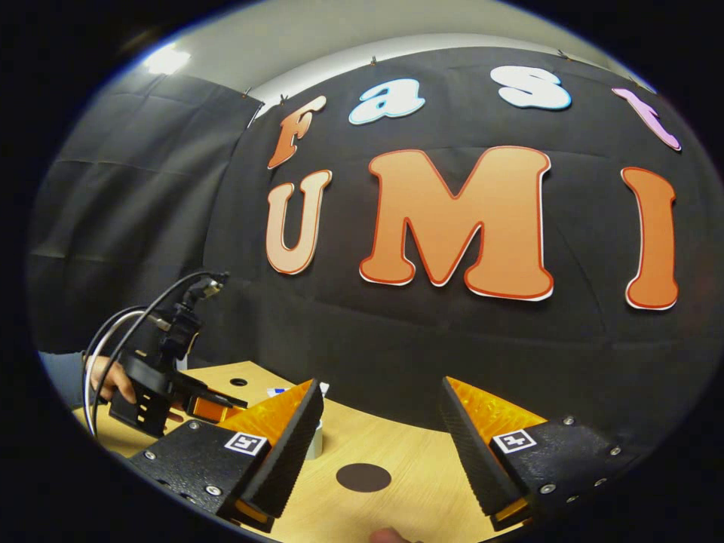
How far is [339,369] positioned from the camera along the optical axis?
1.745 ft

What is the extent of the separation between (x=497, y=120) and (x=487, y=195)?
20.8 centimetres

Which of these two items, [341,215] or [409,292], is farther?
[341,215]

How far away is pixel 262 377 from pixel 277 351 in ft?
0.420

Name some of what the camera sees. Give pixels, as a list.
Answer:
- coaster (363,477)

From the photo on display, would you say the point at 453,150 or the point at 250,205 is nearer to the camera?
the point at 453,150

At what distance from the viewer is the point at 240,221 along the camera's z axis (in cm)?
81.2

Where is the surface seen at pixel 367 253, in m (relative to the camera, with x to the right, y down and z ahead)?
(0.011, -0.041, 0.490)

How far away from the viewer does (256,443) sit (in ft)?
0.204

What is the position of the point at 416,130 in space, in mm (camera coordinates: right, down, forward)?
(114, -356, 440)

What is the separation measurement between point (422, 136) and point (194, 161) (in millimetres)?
920

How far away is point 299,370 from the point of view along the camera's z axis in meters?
0.616

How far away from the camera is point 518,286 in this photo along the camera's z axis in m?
0.314

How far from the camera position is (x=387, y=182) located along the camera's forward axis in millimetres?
464

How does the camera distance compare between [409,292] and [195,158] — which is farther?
[195,158]

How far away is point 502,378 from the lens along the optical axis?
32.5cm

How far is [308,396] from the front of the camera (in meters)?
0.120

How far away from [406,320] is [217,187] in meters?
0.979
